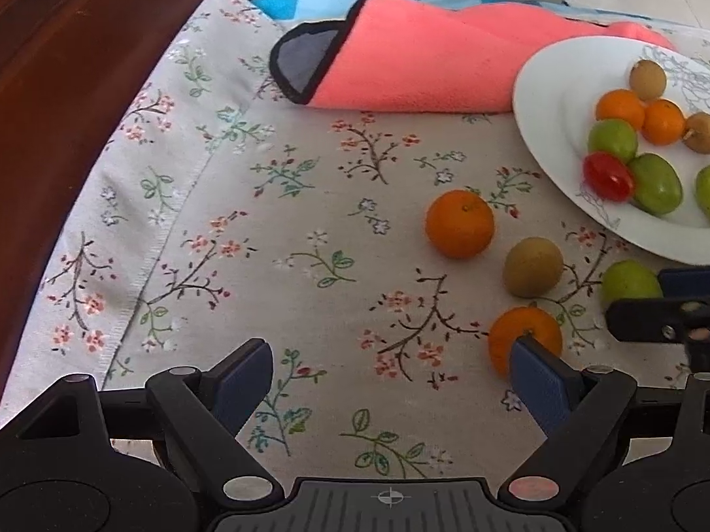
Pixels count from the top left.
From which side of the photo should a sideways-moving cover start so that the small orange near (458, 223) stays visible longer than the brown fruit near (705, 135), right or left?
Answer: right
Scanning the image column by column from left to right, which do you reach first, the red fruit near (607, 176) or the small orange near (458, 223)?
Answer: the small orange
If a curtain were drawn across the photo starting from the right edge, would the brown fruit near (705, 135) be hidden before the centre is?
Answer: yes
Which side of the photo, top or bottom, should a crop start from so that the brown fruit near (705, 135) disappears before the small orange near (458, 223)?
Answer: top
